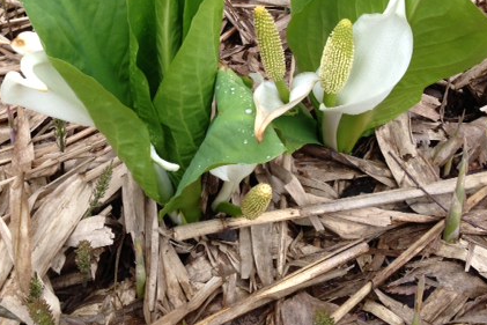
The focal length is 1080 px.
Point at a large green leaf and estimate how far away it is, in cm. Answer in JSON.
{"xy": [191, 21], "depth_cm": 76.8}
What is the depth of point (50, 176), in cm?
96.5
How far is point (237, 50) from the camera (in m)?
1.065
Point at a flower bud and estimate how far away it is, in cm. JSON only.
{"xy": [338, 58], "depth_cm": 75.8}
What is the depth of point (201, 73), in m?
0.772
